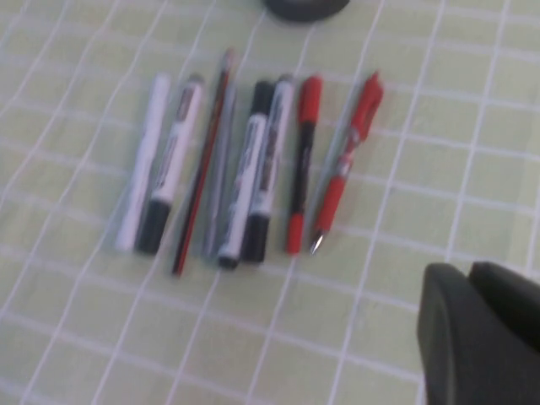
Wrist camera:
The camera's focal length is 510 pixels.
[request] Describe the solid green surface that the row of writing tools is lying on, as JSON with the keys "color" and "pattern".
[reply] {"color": "beige, not solid green", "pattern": "grid of pale lines"}
[request] When you look at this photo, can you tell me which of the two, the point at (531, 79) or the point at (36, 49), is positioned farther away from the camera that took it?
[reply] point at (36, 49)
[request] Which lies at a shorter distance from the camera: the point at (51, 87) or the red click pen at pixel (347, 165)?
[reply] red click pen at pixel (347, 165)
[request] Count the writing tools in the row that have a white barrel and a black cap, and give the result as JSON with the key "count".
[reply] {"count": 3}
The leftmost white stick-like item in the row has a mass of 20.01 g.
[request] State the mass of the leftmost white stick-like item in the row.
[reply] The leftmost white stick-like item has a mass of 20.01 g.
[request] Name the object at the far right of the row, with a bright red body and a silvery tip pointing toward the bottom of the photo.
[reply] A red pen
